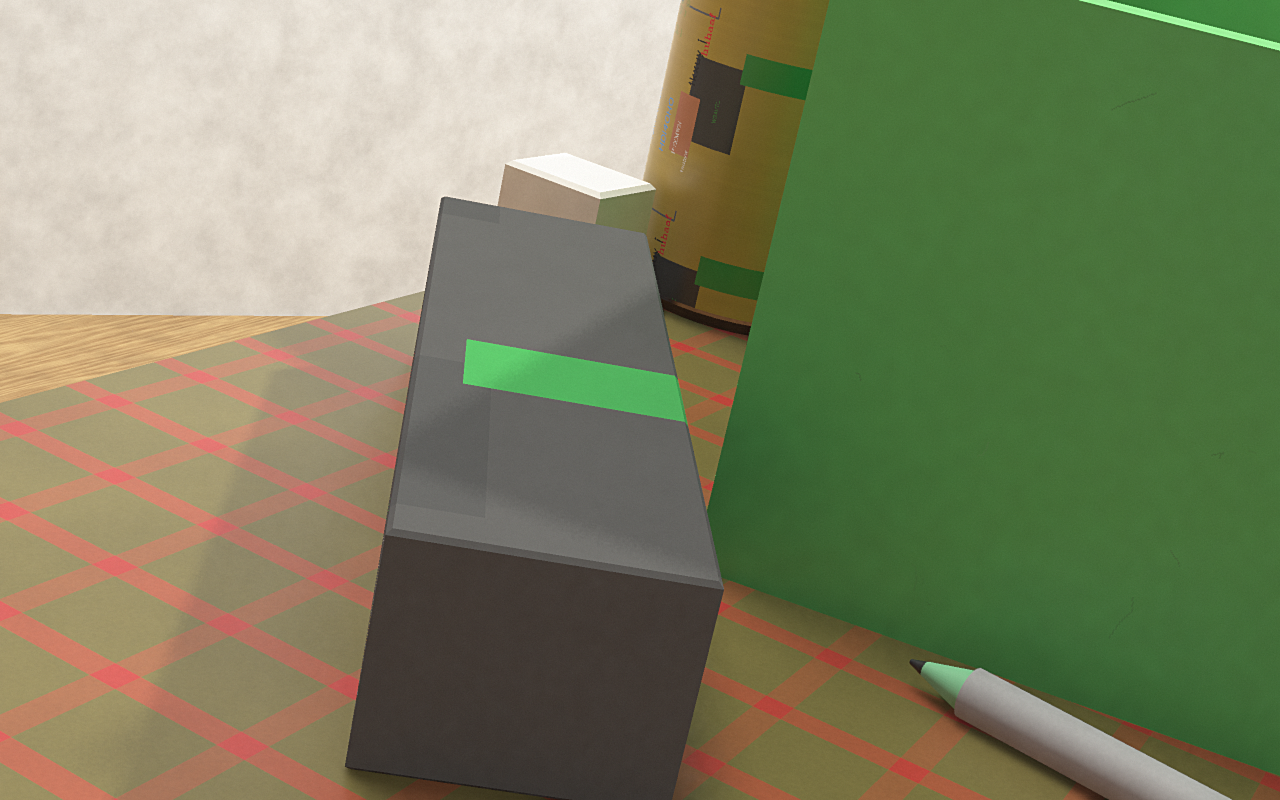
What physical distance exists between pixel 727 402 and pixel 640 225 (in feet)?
0.236

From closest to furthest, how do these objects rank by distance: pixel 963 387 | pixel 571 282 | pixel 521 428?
pixel 521 428 → pixel 963 387 → pixel 571 282

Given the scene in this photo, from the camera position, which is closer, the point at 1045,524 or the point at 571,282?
the point at 1045,524

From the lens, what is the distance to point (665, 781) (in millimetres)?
272

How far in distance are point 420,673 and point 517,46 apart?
9.303 feet

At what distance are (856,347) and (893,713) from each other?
0.065 meters

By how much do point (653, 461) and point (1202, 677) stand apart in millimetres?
108

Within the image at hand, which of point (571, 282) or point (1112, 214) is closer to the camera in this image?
point (1112, 214)

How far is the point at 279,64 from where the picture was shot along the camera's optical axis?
111.27 inches

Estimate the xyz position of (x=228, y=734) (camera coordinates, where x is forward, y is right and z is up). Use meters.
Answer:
(0.271, -0.060, -0.049)

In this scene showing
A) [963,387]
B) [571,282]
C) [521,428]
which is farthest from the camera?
[571,282]

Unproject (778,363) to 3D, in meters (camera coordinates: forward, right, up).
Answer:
(0.340, 0.025, 0.007)

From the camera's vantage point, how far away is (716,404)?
1.463ft

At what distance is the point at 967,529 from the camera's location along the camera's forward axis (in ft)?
1.101

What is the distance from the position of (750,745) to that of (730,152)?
22.0cm

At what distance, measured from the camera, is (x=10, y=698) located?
26.8cm

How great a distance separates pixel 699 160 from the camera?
48.9 centimetres

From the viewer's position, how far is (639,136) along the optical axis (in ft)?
10.568

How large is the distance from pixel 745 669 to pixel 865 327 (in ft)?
0.211

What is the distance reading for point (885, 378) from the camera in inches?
13.14

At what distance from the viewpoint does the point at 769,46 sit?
1.550ft

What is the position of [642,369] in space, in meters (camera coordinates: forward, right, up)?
(0.339, 0.000, 0.006)
